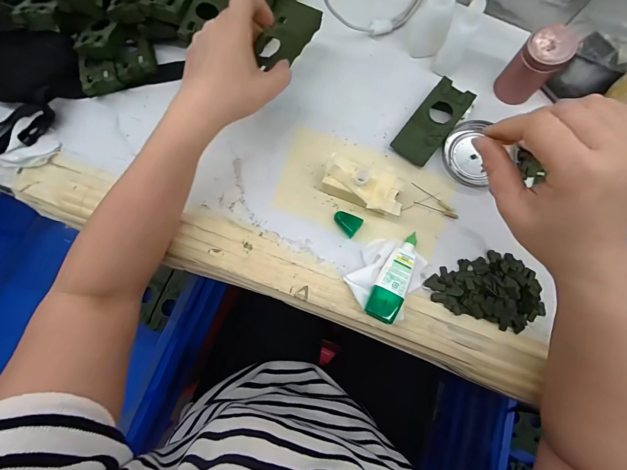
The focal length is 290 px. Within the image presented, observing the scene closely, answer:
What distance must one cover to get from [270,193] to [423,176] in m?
0.180

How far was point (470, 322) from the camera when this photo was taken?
302 millimetres

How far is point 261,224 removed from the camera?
0.340 meters

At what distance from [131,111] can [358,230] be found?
333 millimetres

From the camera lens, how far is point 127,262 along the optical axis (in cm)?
27.5

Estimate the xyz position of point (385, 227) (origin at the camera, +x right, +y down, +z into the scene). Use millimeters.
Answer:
(81, -8, 329)

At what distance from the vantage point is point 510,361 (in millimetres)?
291

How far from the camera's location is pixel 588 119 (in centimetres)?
17.6

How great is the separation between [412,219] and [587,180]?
169 millimetres

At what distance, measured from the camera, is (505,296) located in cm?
29.5

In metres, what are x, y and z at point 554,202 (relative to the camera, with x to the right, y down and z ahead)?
(0.150, -0.020, 0.181)

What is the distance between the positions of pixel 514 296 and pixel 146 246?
37.3cm

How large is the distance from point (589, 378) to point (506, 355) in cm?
7.4

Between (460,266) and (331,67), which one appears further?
(331,67)

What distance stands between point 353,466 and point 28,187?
0.479 metres

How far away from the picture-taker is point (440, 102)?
1.106 feet

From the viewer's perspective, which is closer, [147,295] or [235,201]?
[235,201]

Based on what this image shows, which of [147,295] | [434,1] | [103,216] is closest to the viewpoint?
[103,216]

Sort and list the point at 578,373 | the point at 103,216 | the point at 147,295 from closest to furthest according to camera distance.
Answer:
the point at 578,373 < the point at 103,216 < the point at 147,295

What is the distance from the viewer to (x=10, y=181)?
36.9 cm

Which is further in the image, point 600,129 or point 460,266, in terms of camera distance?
point 460,266

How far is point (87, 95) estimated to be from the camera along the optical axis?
0.363 meters

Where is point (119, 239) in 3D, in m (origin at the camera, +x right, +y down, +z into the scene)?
(-0.173, 0.004, 0.261)
